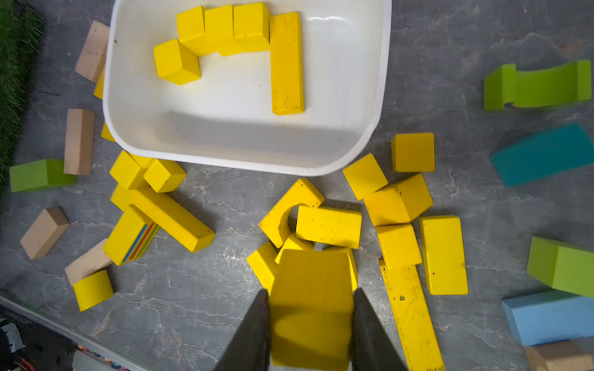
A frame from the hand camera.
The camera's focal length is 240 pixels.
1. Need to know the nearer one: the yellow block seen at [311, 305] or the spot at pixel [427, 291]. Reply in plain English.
I'd say the yellow block seen at [311, 305].
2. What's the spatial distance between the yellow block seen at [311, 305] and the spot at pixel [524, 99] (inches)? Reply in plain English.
roughly 9.2 inches
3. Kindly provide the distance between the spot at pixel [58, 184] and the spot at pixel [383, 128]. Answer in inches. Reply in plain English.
That's roughly 15.1 inches.
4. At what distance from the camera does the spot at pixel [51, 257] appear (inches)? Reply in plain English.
About 13.1 inches from the camera.
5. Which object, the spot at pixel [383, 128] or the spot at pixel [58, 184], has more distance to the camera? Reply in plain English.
I'd go with the spot at pixel [58, 184].
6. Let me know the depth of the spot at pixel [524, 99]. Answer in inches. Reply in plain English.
The depth is 7.3 inches.
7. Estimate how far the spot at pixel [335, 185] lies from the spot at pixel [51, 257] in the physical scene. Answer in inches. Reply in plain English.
Looks like 14.9 inches.
